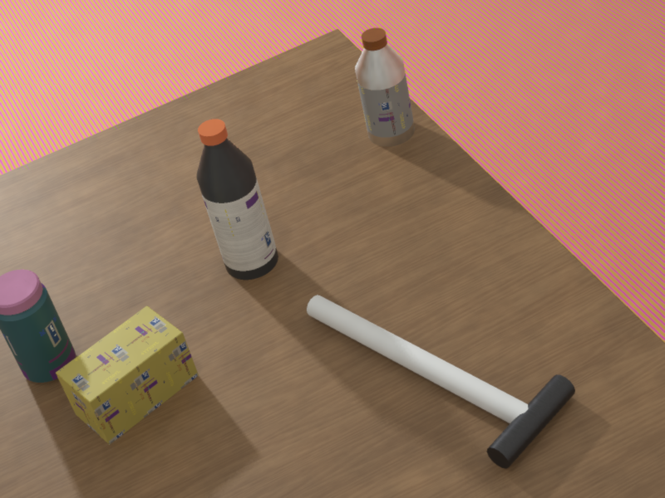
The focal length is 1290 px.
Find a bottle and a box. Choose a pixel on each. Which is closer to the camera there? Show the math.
Bottle: pixel (383, 91), depth: about 158.4 cm
Box: pixel (128, 373), depth: about 133.2 cm
Depths: 133.2 < 158.4
Closer to the camera: box
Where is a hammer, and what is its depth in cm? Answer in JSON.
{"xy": [456, 381], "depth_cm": 130.7}
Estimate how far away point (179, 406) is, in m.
1.381
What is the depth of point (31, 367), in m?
1.419
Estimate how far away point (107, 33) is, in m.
3.202
